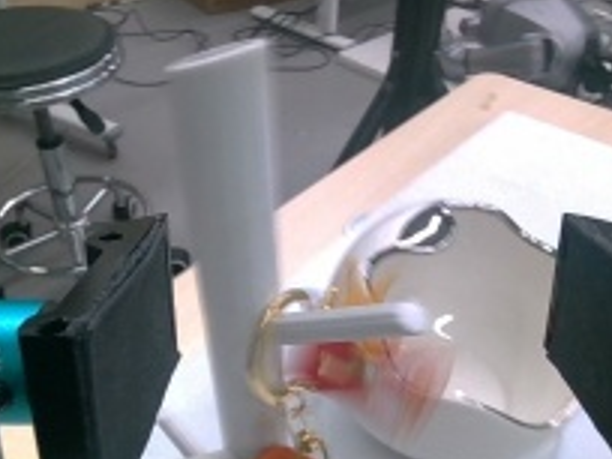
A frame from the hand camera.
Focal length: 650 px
The white peg stand seen at <229, 256> or the point at <127, 103>: which one is nearer the camera?
Answer: The white peg stand seen at <229, 256> sits closer.
Give me the depth of the point at <430, 124>.
Answer: That's 26.3 inches.
From where this photo was taken, how far away is the point at <487, 106>?
Answer: About 27.8 inches from the camera.
